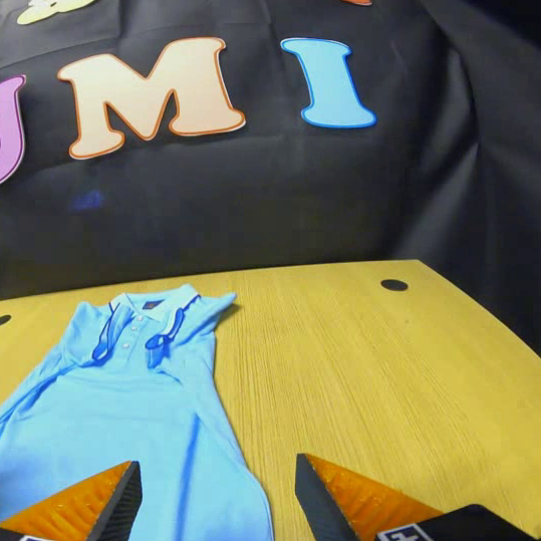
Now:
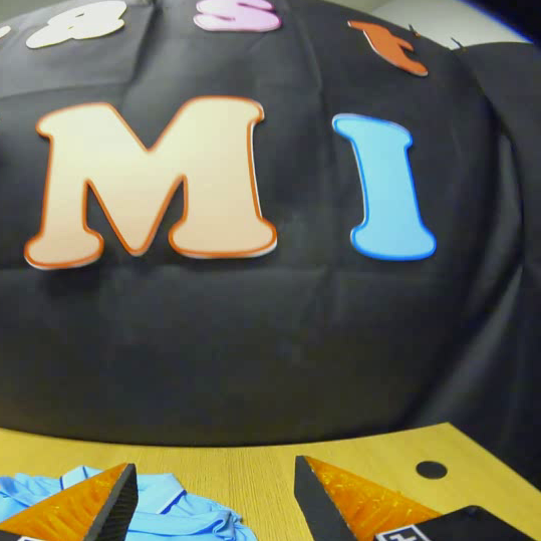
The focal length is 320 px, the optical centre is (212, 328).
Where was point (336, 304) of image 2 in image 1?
[297, 160]
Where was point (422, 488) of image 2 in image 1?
[388, 300]
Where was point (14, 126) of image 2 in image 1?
[37, 78]
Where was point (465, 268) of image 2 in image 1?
[410, 137]
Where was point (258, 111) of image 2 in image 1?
[221, 43]
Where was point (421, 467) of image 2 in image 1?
[385, 282]
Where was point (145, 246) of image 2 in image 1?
[153, 134]
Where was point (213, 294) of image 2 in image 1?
[205, 160]
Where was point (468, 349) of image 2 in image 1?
[428, 202]
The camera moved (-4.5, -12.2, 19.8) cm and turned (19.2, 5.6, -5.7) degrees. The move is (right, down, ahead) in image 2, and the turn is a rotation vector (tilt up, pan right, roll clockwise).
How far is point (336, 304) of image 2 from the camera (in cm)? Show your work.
In image 1: (297, 160)
Lens distortion: too large to triangulate
Depth: about 44.4 cm
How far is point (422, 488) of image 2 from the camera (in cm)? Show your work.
In image 1: (388, 300)
Lens distortion: too large to triangulate
Depth: about 32.4 cm
